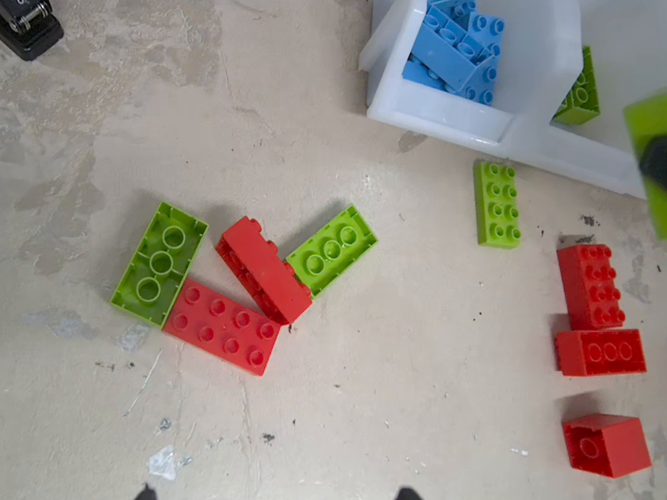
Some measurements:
Distance of the lime green studded plastic brick at [148, 290] from the lens? 9.4in
Distance of the lime green lego at [499, 233] from the lens? 12.8in
Does the width of the lime green studded plastic brick at [148, 290] exceed 2in? No
The lime green studded plastic brick at [148, 290] — real length? 2.5in
